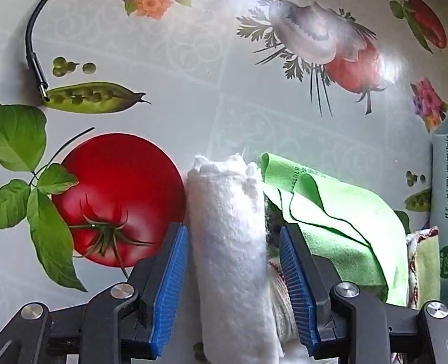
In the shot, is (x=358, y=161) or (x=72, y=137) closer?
(x=72, y=137)

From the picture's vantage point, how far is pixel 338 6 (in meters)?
0.208

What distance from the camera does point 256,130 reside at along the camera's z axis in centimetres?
17.2

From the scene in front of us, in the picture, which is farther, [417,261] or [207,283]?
[417,261]

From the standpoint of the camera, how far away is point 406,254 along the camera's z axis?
0.152 metres

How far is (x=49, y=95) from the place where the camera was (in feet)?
0.461

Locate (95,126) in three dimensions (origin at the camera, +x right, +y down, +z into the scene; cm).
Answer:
(-6.7, -2.8, 14.7)

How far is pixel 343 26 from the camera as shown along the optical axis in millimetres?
206

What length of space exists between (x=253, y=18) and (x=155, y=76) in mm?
79

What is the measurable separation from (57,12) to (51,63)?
35 millimetres

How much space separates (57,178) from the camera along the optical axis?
0.457 ft

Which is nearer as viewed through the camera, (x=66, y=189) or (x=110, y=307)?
(x=110, y=307)

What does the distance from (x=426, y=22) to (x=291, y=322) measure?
1.087 feet

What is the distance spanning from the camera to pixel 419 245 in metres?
0.159

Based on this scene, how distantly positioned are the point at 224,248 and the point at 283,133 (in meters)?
0.084

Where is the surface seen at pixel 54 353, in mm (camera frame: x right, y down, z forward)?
(-47, 49, 67)

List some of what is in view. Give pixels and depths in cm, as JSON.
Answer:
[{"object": "rolled white towel", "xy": [228, 258], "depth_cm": 12.3}]

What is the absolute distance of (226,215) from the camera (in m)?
0.126
